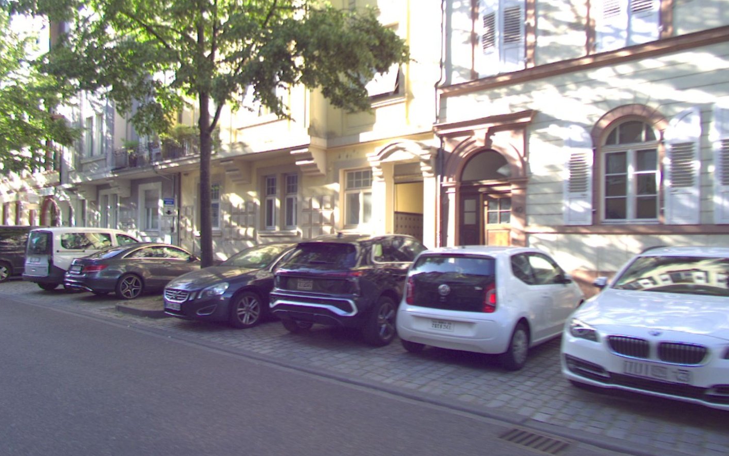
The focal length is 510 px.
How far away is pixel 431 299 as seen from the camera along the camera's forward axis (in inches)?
266

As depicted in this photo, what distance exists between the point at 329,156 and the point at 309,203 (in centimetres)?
163

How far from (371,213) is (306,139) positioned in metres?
2.90

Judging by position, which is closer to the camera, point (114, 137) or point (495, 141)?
point (495, 141)

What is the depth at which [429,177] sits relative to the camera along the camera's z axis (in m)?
13.5

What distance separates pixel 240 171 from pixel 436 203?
25.5 ft

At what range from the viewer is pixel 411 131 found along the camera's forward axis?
13799mm

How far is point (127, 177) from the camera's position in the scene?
22836 mm

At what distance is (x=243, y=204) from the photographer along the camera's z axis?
18.4 metres

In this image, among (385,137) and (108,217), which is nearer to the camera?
(385,137)

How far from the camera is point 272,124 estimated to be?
643 inches

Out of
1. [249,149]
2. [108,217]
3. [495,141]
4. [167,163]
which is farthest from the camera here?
[108,217]

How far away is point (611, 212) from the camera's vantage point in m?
11.7

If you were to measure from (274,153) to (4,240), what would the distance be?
9.87m

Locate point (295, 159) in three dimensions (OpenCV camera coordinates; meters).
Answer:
(-2.28, -2.20, 16.83)

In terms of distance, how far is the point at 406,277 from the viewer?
6.84 m

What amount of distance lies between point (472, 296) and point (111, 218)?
938 inches

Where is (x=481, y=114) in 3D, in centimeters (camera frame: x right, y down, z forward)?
(280, -264, 1252)

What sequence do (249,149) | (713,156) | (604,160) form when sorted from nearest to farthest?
(713,156) → (604,160) → (249,149)

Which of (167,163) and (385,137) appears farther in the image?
(167,163)

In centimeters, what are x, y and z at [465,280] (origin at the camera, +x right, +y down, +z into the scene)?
(120, 62, 621)

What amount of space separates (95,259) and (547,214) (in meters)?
10.6

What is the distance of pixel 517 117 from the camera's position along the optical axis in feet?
39.4
